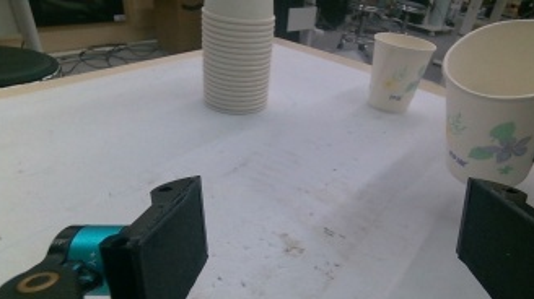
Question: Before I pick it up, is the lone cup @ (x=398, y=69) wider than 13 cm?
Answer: no

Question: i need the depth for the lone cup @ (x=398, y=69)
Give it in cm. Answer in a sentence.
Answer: The lone cup @ (x=398, y=69) has a depth from the camera of 40.6 cm.

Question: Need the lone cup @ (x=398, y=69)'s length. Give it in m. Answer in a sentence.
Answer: Physically, the lone cup @ (x=398, y=69) is about 0.099 m in length.

